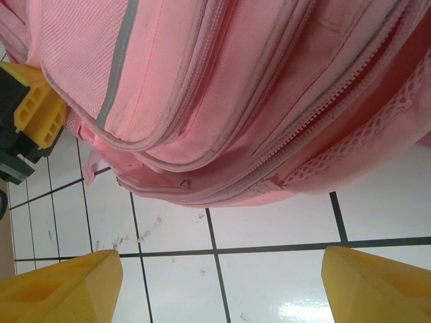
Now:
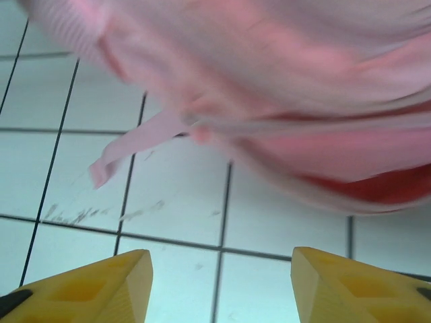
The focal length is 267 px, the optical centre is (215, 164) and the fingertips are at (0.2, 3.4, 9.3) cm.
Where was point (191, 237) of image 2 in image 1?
[189, 245]
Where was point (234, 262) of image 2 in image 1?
[229, 261]
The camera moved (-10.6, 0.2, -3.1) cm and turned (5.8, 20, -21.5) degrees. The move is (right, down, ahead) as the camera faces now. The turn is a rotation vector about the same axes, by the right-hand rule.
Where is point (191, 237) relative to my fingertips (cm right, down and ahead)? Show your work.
Match in image 1: (189, 245)
Lens distortion: small
Without the rotation = (189, 245) rotated by (-5.8, -20, 21.5) degrees = (46, 250)
Parallax in x = 46 - 191 = -145 px
Pixels from centre = 46 - 215 = -169 px
Depth = (focal length * move right - pixels from centre * move ahead) / parallax = (267 * (-10.6) - (-169) * (-3.1)) / (-145) = (-2830.2 - 523.9) / (-145) = -3354.1 / (-145) = 23.1 cm
Right of the camera = (x - centre x) * depth / focal length = (191 - 215) * 23.1 / 267 = -2.1 cm
Down from the camera = (y - centre y) * depth / focal length = (237 - 164) * 23.1 / 267 = 6.3 cm
Offset = (right, down, depth) - fingertips = (-2.1, 6.3, 23.1) - (0.2, 3.4, 9.3) = (-2.3, 2.9, 13.8) cm
Would the fingertips close on that exact spot? no
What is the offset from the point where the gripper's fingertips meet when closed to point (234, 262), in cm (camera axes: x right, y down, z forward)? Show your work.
Match in image 1: (229, 261)
Lens distortion: small
Without the rotation = (229, 261) rotated by (-5.8, -20, 21.5) degrees = (86, 280)
Parallax in x = 86 - 234 = -148 px
Pixels from centre = 86 - 215 = -129 px
Depth = (focal length * move right - pixels from centre * move ahead) / parallax = (267 * (-10.6) - (-129) * (-3.1)) / (-148) = (-2830.2 - 399.9) / (-148) = -3230.1 / (-148) = 21.8 cm
Right of the camera = (x - centre x) * depth / focal length = (234 - 215) * 21.8 / 267 = 1.6 cm
Down from the camera = (y - centre y) * depth / focal length = (262 - 164) * 21.8 / 267 = 8.0 cm
Offset = (right, down, depth) - fingertips = (1.6, 8.0, 21.8) - (0.2, 3.4, 9.3) = (1.4, 4.6, 12.5) cm
Would the fingertips close on that exact spot? no
